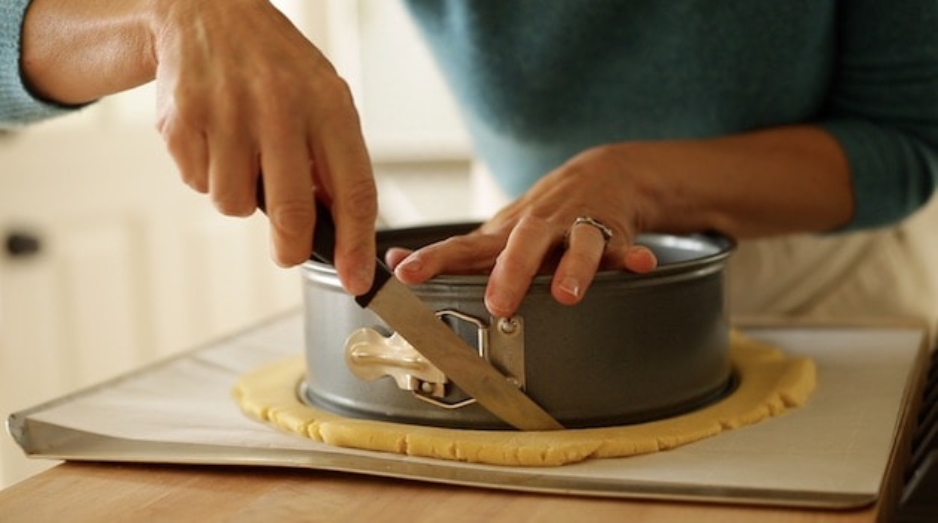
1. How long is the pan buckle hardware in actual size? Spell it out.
Nine centimetres.
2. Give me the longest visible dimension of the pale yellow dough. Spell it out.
Twenty-eight centimetres.
